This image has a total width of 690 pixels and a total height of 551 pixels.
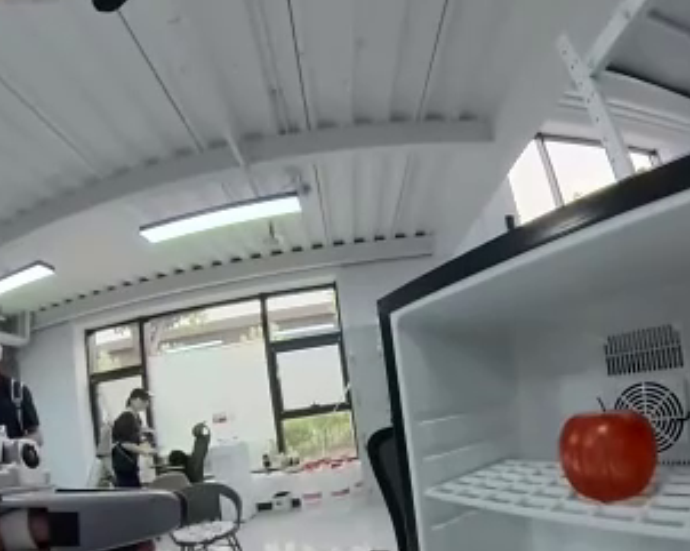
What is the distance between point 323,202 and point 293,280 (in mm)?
1128

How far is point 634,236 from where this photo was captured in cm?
18.9

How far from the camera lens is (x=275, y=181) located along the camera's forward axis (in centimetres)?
283.4

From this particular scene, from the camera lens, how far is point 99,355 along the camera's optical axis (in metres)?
3.88

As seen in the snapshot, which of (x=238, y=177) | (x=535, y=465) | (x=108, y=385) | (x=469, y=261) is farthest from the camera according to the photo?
(x=108, y=385)

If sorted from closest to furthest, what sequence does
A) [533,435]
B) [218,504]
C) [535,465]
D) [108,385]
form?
[535,465] → [533,435] → [218,504] → [108,385]

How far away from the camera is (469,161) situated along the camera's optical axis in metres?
2.81

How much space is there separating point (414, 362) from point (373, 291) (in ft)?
11.73

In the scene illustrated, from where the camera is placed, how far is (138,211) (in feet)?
9.23

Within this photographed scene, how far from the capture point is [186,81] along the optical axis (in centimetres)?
183.8

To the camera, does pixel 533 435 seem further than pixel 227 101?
No

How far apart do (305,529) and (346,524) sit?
0.37 metres

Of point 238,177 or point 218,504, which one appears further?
point 238,177

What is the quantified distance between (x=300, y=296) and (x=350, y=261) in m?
0.69

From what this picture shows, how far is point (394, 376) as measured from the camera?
1.172ft

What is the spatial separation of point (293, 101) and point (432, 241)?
241.7 cm

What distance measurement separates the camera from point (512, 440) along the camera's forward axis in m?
0.39

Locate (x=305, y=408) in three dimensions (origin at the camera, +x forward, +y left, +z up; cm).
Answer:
(354.0, 45.4, -141.6)

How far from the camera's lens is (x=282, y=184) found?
286.8cm

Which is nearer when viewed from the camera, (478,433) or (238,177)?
(478,433)

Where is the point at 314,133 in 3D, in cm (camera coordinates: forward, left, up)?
(236.4, 20.7, 95.1)

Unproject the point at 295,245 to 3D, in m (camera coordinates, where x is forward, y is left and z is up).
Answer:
(3.910, 0.539, 0.334)

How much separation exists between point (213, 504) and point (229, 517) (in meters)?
0.58
